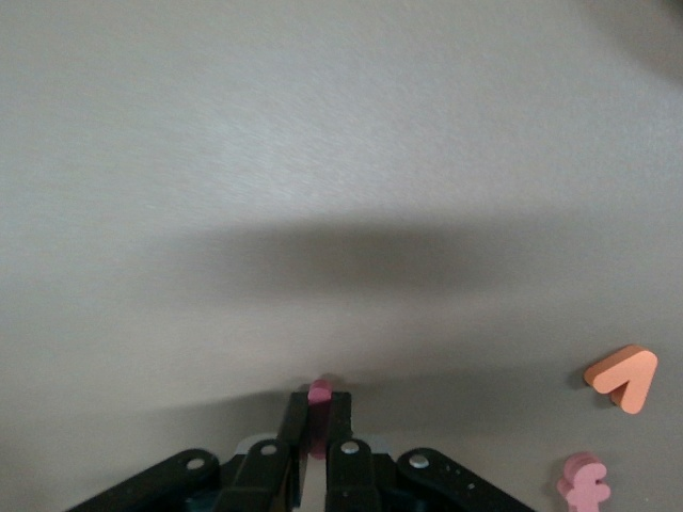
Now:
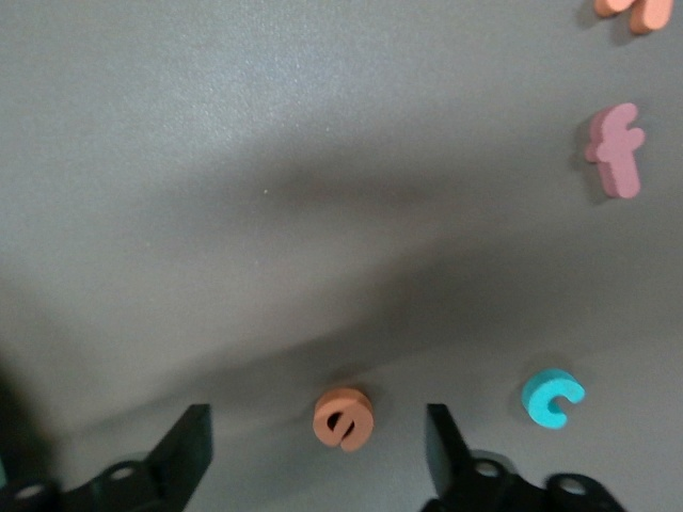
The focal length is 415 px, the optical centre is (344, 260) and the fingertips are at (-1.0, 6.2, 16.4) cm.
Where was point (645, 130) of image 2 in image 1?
[611, 488]
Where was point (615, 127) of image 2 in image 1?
[585, 479]
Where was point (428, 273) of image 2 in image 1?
out of view
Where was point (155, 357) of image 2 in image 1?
out of view
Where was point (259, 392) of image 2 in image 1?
out of view
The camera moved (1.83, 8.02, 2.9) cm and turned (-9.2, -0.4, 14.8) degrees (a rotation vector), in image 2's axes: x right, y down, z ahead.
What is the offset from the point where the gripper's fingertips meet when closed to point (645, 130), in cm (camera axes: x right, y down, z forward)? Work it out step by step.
Match in image 1: (611, 488)
Lens distortion: small
Without the rotation = (611, 488) rotated by (9.2, 0.4, -14.8) degrees = (638, 339)
Shift in y = 339 - 130 = 209 px
Pixels from centre = 339 - 260 = 79 px
Depth = (focal length * move down - pixels from centre * move ahead) / shift = (415 * 8.02 - 79 * 2.9) / 209 = (3328.3 - 229.1) / 209 = 3099.2 / 209 = 14.8 cm
Right of the camera = (x - centre x) * depth / focal length = (645 - 344) * 14.8 / 415 = 10.7 cm
Down from the camera = (y - centre y) * depth / focal length = (130 - 260) * 14.8 / 415 = -4.6 cm
From the fingertips = (right, down, depth) - fingertips = (10.7, -4.6, 14.8) - (-1.0, 6.2, 16.4) = (11.7, -10.8, -1.6) cm
Between the fingers? no
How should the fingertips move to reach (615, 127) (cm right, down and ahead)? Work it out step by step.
Match in image 1: (585, 479)
Lens distortion: small
Without the rotation = (585, 479) rotated by (9.2, 0.4, -14.8) degrees = (613, 338)
Shift in y = 338 - 127 = 211 px
Pixels from centre = 338 - 260 = 78 px
Depth = (focal length * move down - pixels from centre * move ahead) / shift = (415 * 8.02 - 78 * 2.9) / 211 = (3328.3 - 226.2) / 211 = 3102.1 / 211 = 14.7 cm
Right of the camera = (x - centre x) * depth / focal length = (615 - 344) * 14.7 / 415 = 9.6 cm
Down from the camera = (y - centre y) * depth / focal length = (127 - 260) * 14.7 / 415 = -4.7 cm
From the fingertips = (right, down, depth) - fingertips = (9.6, -4.7, 14.7) - (-1.0, 6.2, 16.4) = (10.6, -10.9, -1.7) cm
Between the fingers? no
